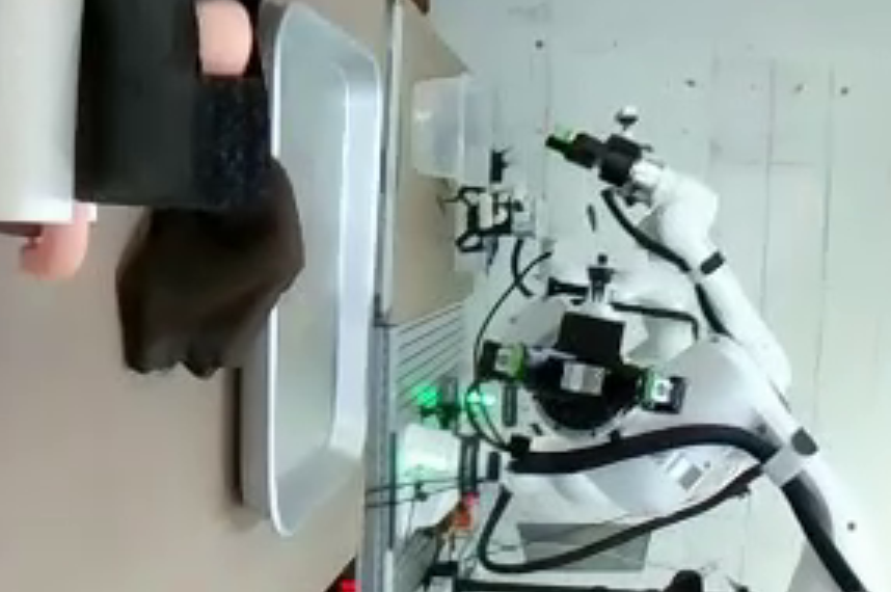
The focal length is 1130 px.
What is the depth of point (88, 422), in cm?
51.9
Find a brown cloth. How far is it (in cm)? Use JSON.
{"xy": [204, 275], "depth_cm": 55.9}
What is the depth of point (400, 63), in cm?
228.3
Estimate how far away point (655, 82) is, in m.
3.599
